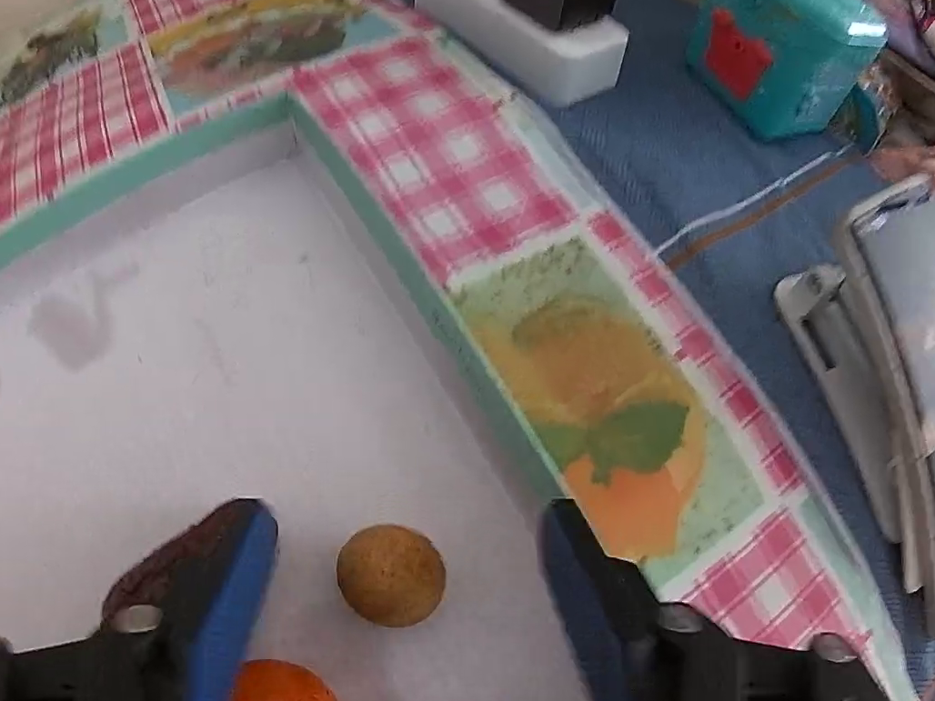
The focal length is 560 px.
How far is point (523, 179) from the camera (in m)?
0.202
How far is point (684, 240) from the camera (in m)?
0.189
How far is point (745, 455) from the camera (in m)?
0.156
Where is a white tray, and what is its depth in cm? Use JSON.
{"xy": [221, 335], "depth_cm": 17.4}
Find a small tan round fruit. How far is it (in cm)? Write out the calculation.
Position in the image: (387, 569)
Endpoints: (336, 575), (445, 575)
Size in pixels = 445 - 336 = 109 px
Real size ≈ 2.6 cm
Distance = focal length × real size / size in pixels = 560 × 2.6 / 109 = 13.4 cm
